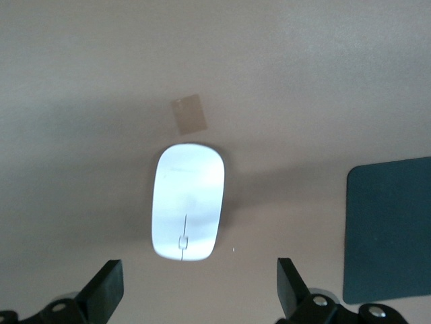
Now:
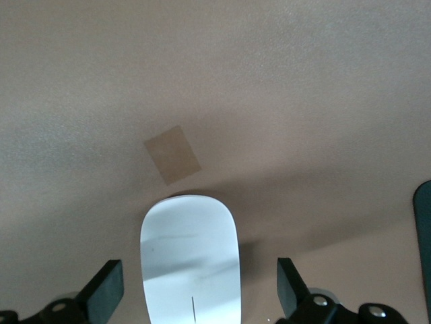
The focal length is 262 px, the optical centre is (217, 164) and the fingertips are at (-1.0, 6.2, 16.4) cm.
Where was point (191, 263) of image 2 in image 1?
[190, 191]
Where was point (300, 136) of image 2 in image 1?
[279, 118]
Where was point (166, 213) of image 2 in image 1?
[177, 153]
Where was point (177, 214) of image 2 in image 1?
[185, 156]
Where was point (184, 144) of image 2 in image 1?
[198, 108]
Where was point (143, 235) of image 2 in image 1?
[159, 166]
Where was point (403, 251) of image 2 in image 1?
[335, 213]
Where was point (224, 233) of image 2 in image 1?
[216, 174]
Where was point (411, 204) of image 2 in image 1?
[345, 180]
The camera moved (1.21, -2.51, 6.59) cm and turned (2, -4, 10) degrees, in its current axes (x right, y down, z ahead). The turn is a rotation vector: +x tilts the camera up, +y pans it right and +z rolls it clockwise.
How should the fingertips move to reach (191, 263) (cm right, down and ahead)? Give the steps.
In image 1: (190, 191)
Lens distortion: small
With the camera's turn undone = (190, 191) rotated by (-2, 4, -10) degrees = (214, 203)
Parallax in y = 203 − 263 = -60 px
Pixels from centre = 203 − 164 = 39 px
Depth = (focal length × move down − pixels from centre × move ahead) ÷ parallax = (262 × (-2.51) − 39 × 6.59) ÷ (-60) = (-657.62 − 257.01) ÷ (-60) = -914.63 ÷ (-60) = 15.2 cm
Right of the camera = (x − centre x) × depth ÷ focal length = (191 − 217) × 15.2 ÷ 262 = -1.5 cm
Down from the camera = (y − centre y) × depth ÷ focal length = (263 − 164) × 15.2 ÷ 262 = 5.7 cm
Offset = (right, down, depth) − fingertips = (-1.5, 5.7, 15.2) − (-1.0, 6.2, 16.4) = (-0.5, -0.5, -1.2) cm
Would closing now pinch that exact spot? yes
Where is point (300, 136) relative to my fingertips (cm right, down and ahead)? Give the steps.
In image 1: (279, 118)
Lens distortion: small
With the camera's turn undone = (279, 118) rotated by (-2, 4, -10) degrees = (290, 115)
Parallax in y = 115 − 136 = -21 px
Pixels from centre = 115 − 164 = -49 px
Depth = (focal length × move down − pixels from centre × move ahead) ÷ parallax = (262 × (-2.51) − (-49) × 6.59) ÷ (-21) = (-657.62 − (-322.91)) ÷ (-21) = -334.71 ÷ (-21) = 15.9 cm
Right of the camera = (x − centre x) × depth ÷ focal length = (300 − 217) × 15.9 ÷ 262 = 5.0 cm
Down from the camera = (y − centre y) × depth ÷ focal length = (136 − 164) × 15.9 ÷ 262 = -1.7 cm
Offset = (right, down, depth) − fingertips = (5.0, -1.7, 15.9) − (-1.0, 6.2, 16.4) = (6.0, -7.9, -0.5) cm
Would closing now pinch that exact spot? no
